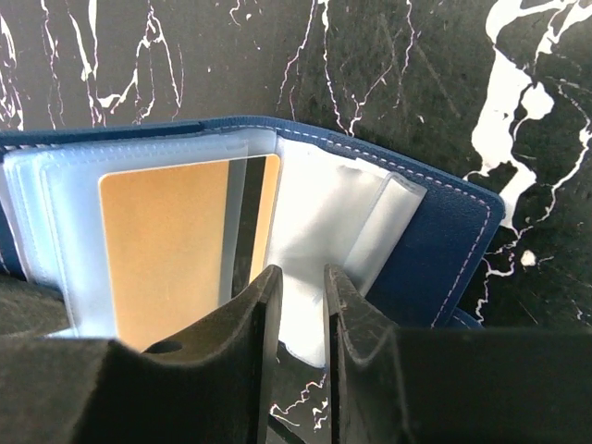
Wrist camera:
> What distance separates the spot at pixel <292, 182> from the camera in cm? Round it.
Roughly 15 cm.
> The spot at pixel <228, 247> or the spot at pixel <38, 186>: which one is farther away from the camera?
The spot at pixel <228, 247>.
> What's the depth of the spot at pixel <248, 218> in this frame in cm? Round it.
Roughly 15 cm.
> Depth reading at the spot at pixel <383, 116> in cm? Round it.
Roughly 13 cm.
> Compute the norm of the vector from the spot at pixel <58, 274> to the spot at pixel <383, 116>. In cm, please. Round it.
Roughly 11 cm.
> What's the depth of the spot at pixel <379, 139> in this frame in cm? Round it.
Roughly 13 cm.
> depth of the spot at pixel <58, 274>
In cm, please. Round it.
Roughly 12 cm.
